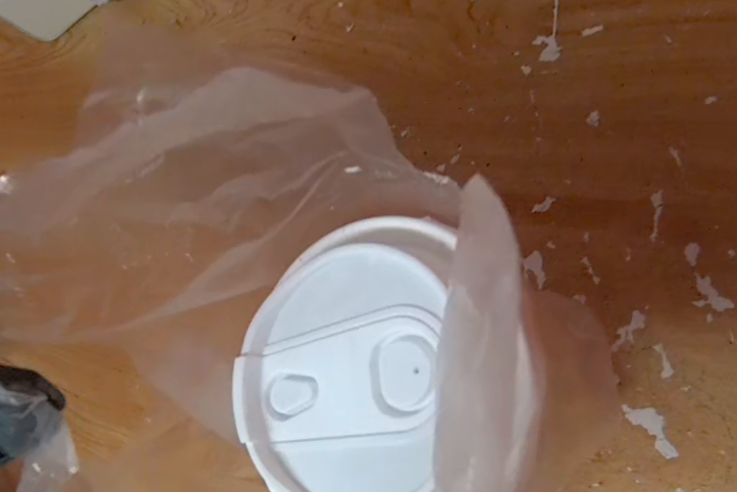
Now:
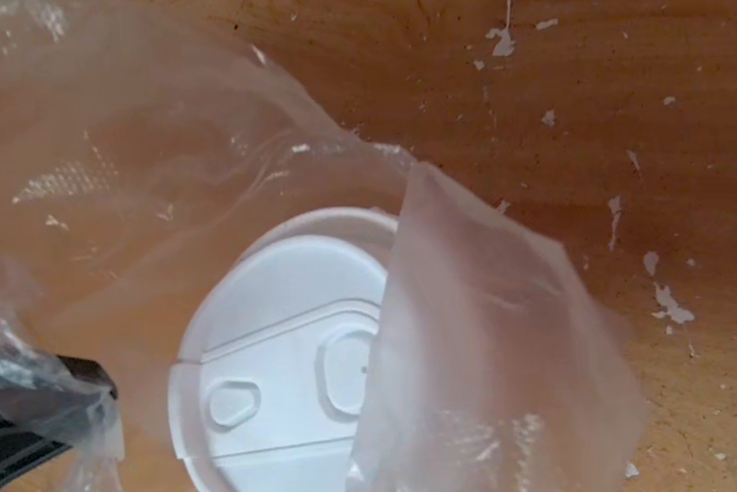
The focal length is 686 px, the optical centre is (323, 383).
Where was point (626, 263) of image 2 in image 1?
[667, 255]
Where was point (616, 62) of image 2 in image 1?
[659, 65]
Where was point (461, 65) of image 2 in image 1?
[508, 70]
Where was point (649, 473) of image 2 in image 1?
[689, 455]
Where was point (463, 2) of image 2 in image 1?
[511, 12]
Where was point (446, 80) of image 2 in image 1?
[495, 84]
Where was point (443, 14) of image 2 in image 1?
[492, 23]
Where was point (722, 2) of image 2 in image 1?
out of view
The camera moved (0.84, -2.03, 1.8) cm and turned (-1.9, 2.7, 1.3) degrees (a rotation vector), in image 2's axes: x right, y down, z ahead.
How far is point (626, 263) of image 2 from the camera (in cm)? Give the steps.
Same point in image 1: (667, 255)
Lens distortion: small, but non-square pixels can throw off triangulation
Depth ≈ 30.4 cm
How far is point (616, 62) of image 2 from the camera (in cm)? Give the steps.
Same point in image 1: (659, 65)
Lens distortion: small, but non-square pixels can throw off triangulation
Depth ≈ 31.2 cm
